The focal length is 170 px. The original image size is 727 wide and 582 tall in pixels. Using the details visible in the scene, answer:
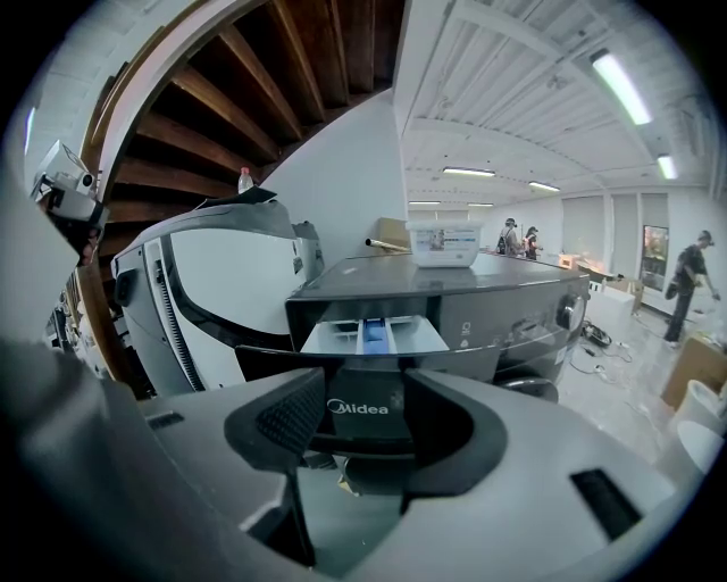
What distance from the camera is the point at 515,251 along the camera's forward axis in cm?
294.3

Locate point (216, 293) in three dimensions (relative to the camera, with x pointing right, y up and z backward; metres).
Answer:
(-0.362, -0.016, -0.342)

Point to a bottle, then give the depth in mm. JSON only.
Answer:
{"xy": [244, 180], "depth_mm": 566}

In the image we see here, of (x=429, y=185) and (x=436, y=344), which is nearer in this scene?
(x=436, y=344)

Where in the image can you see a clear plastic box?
(443, 241)

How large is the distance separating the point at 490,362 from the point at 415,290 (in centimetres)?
12.4

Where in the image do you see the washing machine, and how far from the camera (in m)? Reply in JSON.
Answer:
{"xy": [500, 305], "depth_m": 0.193}

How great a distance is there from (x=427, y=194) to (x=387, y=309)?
5.109 meters

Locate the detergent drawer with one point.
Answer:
(375, 333)

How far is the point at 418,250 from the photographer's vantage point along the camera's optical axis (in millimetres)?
354

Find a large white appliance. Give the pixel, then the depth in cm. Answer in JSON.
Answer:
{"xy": [228, 296], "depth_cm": 35.7}

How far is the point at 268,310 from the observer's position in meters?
0.417

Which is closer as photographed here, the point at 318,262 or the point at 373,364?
the point at 373,364

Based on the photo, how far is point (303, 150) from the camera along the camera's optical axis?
4.254ft

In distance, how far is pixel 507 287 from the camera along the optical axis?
7.47 inches

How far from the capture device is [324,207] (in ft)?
4.847

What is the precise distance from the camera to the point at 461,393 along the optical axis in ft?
0.179

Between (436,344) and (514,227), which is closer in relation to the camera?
(436,344)

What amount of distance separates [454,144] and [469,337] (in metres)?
3.570

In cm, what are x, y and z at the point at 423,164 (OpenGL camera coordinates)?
(123.6, 259.3, -303.5)

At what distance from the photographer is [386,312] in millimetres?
210

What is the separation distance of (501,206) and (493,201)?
2.034 ft
